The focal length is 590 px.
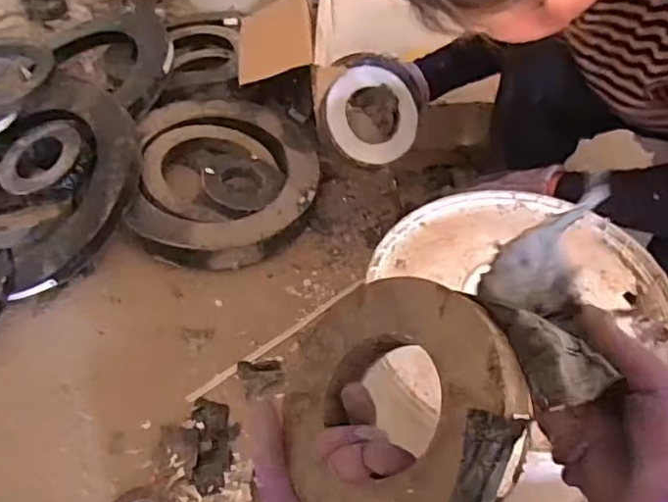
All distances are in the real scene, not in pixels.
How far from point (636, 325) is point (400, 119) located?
1.546 ft

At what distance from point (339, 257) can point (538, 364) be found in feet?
2.610

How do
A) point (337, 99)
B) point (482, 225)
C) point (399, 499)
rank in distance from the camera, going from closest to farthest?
point (399, 499) < point (482, 225) < point (337, 99)

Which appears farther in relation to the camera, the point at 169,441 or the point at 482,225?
the point at 169,441

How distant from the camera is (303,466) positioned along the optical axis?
344 mm

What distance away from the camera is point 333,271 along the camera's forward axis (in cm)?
106.7

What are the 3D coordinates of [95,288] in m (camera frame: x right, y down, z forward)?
(-0.426, 0.070, 1.043)

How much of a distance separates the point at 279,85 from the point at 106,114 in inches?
17.76

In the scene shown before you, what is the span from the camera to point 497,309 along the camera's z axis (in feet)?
1.096

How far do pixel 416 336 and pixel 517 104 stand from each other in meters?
0.540

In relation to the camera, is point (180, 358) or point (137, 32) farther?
point (137, 32)

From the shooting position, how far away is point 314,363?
37.3cm

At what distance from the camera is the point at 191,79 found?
121.5 centimetres

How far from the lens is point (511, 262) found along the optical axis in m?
0.374

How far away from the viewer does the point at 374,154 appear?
881 mm

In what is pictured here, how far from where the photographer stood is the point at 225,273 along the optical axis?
1055 mm

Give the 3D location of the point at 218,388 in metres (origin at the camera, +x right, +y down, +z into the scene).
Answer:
(-0.185, 0.222, 0.926)

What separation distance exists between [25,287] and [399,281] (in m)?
0.834

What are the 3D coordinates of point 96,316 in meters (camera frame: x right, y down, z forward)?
(-0.413, 0.115, 1.013)

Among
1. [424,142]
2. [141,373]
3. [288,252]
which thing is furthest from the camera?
[424,142]

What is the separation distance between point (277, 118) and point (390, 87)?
17.11 inches

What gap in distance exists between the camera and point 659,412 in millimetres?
288

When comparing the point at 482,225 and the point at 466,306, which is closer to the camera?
the point at 466,306
